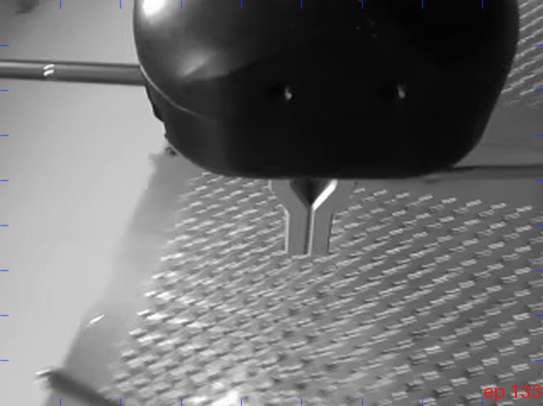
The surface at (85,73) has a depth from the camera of 73.0cm.
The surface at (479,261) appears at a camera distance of 42.3cm.
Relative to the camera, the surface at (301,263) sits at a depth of 45.8cm.
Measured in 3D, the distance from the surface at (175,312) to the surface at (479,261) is 26.3cm.
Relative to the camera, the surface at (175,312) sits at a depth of 45.8cm.
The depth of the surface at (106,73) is 72.2cm.
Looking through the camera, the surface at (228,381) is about 41.2cm away.
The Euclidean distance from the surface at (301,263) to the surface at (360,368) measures 10.6cm.
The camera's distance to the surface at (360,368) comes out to 39.5cm.
